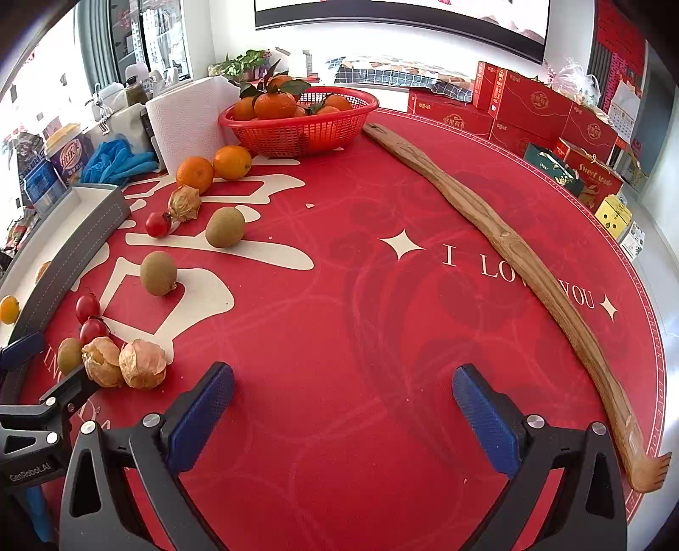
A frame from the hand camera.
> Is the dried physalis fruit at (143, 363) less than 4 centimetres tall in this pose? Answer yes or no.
yes
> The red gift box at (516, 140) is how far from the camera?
about 92.7 centimetres
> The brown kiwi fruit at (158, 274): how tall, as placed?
about 2.2 centimetres
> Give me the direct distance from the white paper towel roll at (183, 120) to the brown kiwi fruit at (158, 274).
about 16.4 centimetres
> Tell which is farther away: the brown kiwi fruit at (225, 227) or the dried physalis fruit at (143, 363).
the brown kiwi fruit
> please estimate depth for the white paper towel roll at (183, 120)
about 17.5 centimetres
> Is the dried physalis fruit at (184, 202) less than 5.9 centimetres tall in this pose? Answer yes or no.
yes
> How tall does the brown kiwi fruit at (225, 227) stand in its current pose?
about 2.3 centimetres
